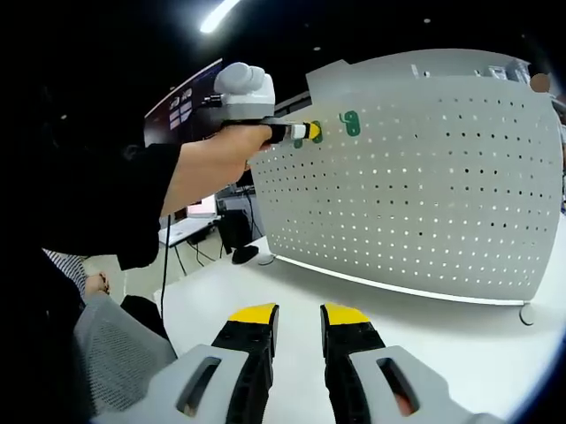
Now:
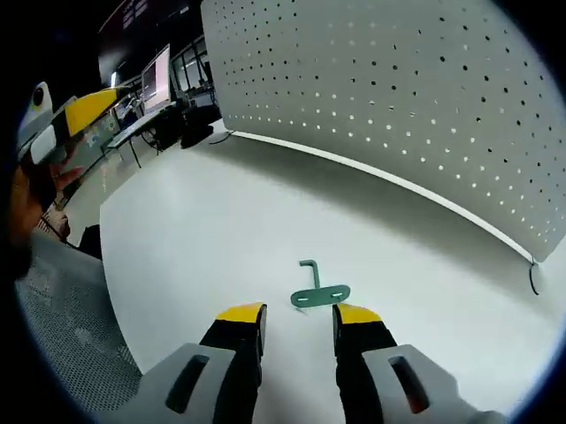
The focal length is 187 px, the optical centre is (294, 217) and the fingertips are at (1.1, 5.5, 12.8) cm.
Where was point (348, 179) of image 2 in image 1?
[372, 296]
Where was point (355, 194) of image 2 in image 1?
[375, 306]
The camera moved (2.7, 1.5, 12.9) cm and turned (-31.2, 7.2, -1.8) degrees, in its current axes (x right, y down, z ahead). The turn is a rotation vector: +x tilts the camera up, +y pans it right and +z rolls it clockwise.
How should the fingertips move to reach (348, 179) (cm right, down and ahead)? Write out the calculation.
In image 1: (372, 296)
Lens distortion: too large to triangulate
Depth ≈ 24.0 cm
Right of the camera ≈ 7.3 cm
Down from the camera ≈ -5.0 cm
Offset = (right, down, depth) - fingertips = (7.3, -5.0, 24.0) - (1.1, 5.5, 12.8) = (6.2, -10.5, 11.2) cm
Is that point where the fingertips would close? no
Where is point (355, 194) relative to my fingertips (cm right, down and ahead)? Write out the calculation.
In image 1: (375, 306)
Lens distortion: too large to triangulate
Depth ≈ 21.9 cm
Right of the camera ≈ 7.5 cm
Down from the camera ≈ -2.7 cm
Offset = (right, down, depth) - fingertips = (7.5, -2.7, 21.9) - (1.1, 5.5, 12.8) = (6.4, -8.2, 9.1) cm
Is that point where the fingertips would close? no
